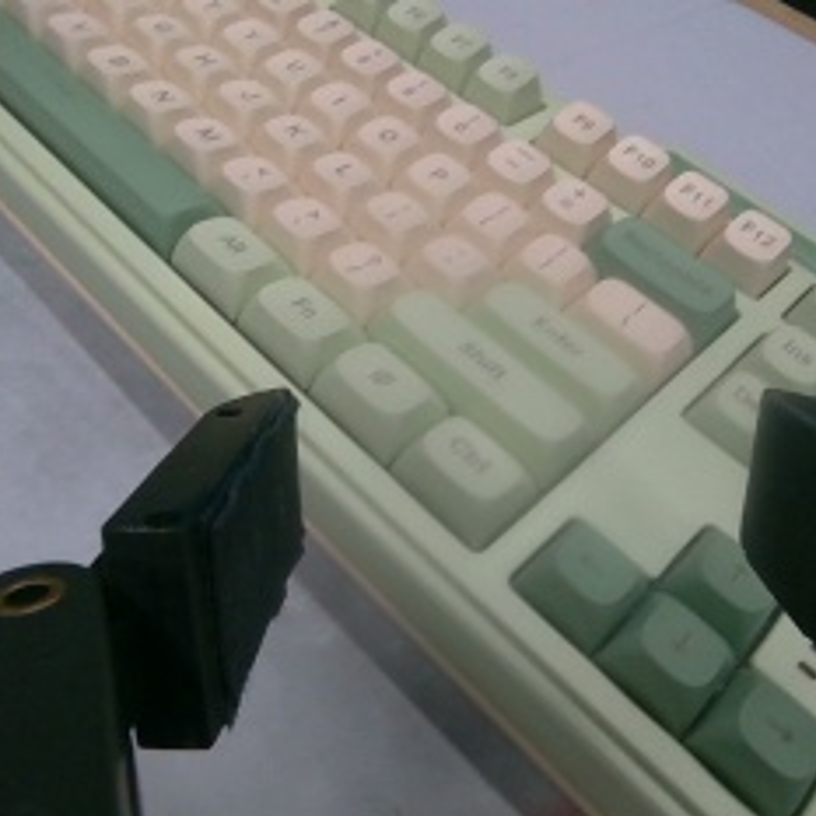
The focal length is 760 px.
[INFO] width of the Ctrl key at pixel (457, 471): 2.2 centimetres
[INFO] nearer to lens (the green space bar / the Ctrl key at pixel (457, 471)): the Ctrl key
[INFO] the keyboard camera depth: 17.7 centimetres
